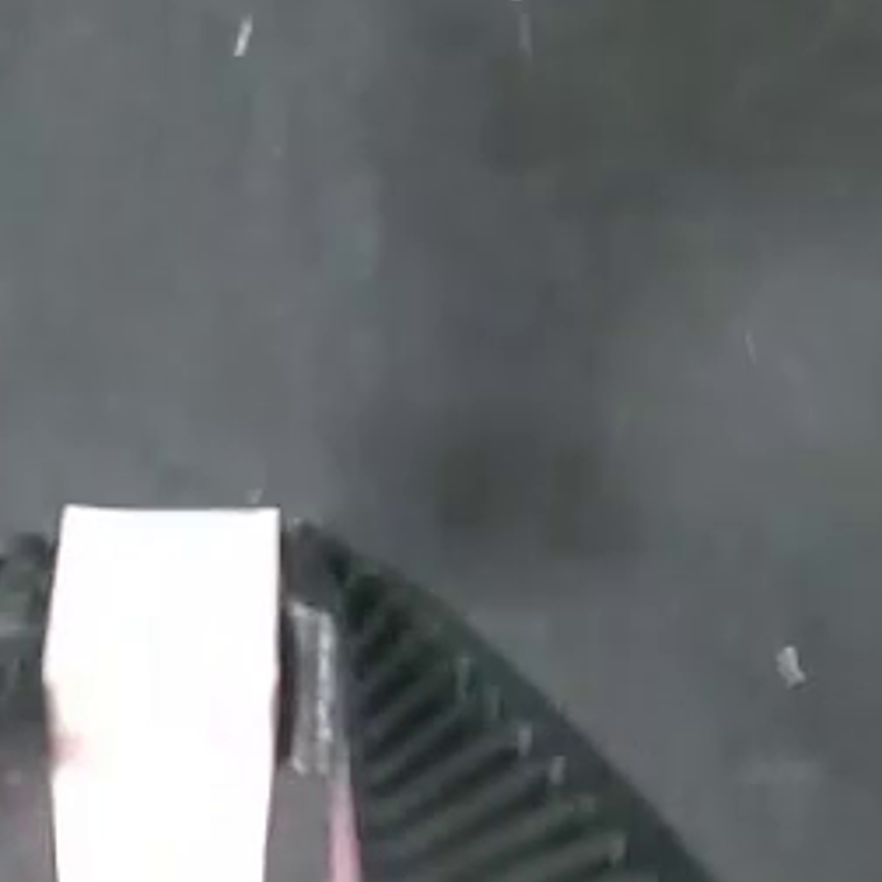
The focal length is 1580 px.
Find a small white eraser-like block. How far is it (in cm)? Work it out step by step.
Location: (162, 810)
Edge pixels: (54, 790), (268, 795)
Span in pixels = sqrt((268 - 54)**2 + (795 - 790)**2) = 214 px
Physical span ~ 1.7 cm
Depth = focal length * physical span / span in pixels = 1580 * 1.7 / 214 = 12.6 cm
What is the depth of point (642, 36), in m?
0.14
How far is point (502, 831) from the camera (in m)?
0.10
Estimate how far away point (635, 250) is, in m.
0.15
